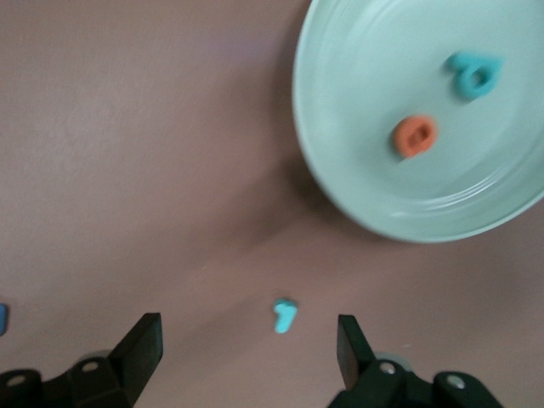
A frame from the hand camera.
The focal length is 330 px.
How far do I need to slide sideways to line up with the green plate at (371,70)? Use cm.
right by 7.1 cm
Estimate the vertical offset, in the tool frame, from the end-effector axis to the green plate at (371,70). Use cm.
up by 13.8 cm
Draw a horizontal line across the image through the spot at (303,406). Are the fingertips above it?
yes
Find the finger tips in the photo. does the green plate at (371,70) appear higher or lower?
higher
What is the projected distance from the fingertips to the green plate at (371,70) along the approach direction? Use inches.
about 2.1 in
